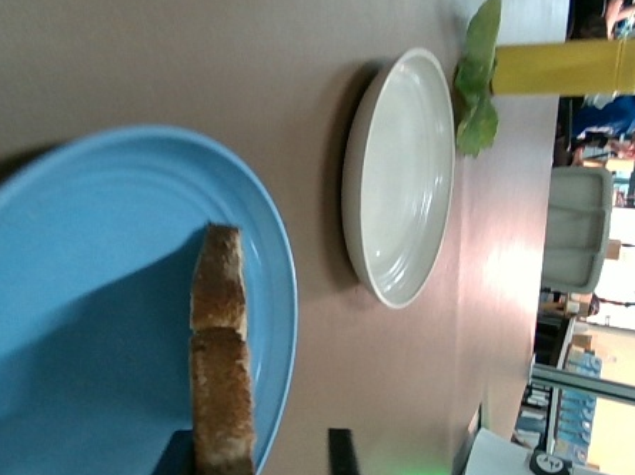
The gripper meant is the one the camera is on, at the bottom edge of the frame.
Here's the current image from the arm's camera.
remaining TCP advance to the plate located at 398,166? 30.4 cm.
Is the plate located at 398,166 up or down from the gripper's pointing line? Up.
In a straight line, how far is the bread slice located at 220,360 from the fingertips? 3.5 cm.
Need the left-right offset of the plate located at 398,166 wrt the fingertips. 9.1 cm to the right.
